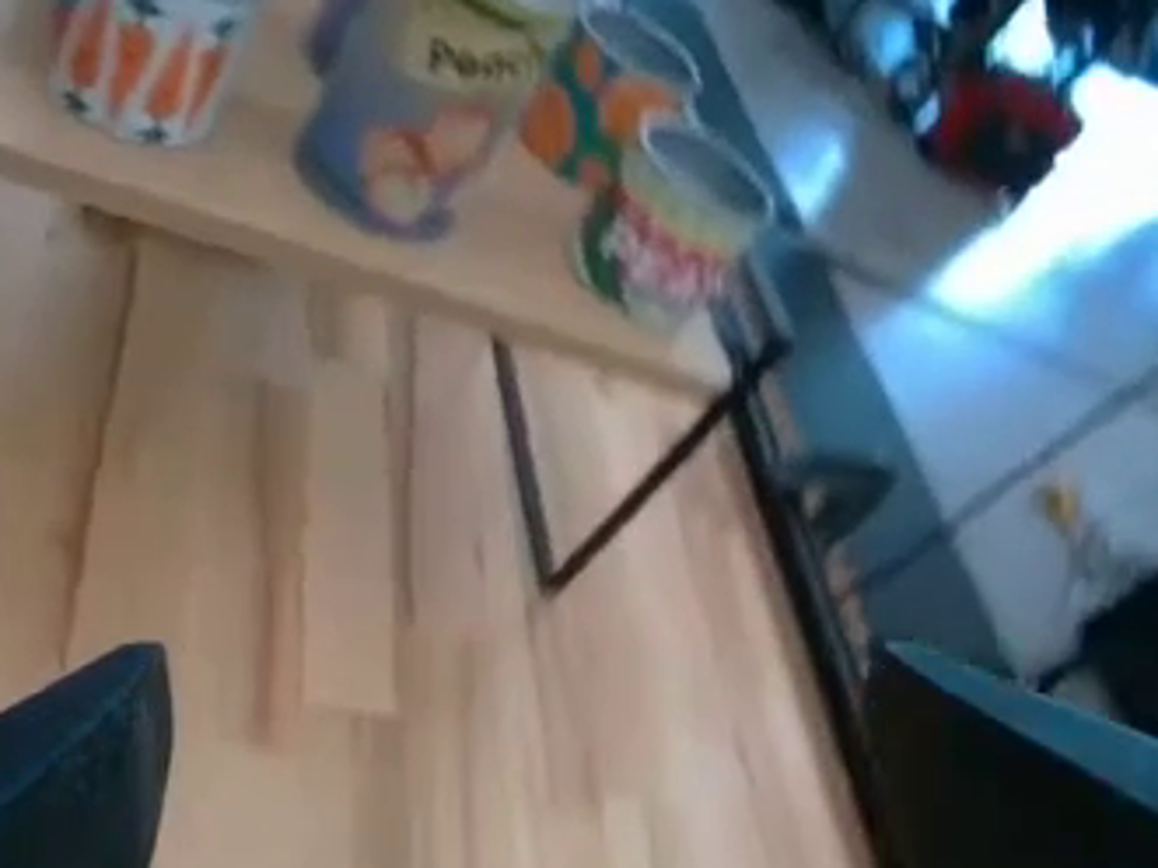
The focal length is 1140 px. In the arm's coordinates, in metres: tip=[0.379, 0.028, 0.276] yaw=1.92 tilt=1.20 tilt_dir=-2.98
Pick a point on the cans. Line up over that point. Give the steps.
Cans: at (453, 47)
Where the gripper would land: below the picture
Gap right in the picture ≈ 0.023 m
Gap up in the picture ≈ 0.296 m
Picture right, in the arm's axes = (cos(yaw), sin(yaw)) = (cos(1.92), sin(1.92)) = (-0.342, 0.940)
Picture up, in the arm's axes = (-sin(yaw), cos(yaw)) = (-0.940, -0.342)
Move = gap right × picture right + gap up × picture up = 0.023 × (-0.342, 0.940) + 0.296 × (-0.940, -0.342) = (-0.286, -0.080) m
New position = tip + move = (0.379, 0.028) + (-0.286, -0.080) = (0.093, -0.052) m
Length of the move = √((-0.286)² + (-0.080)²) = 0.297 m
Lined up before the move (within 0.02 m)? 0.297 ≥ 0.02, so no
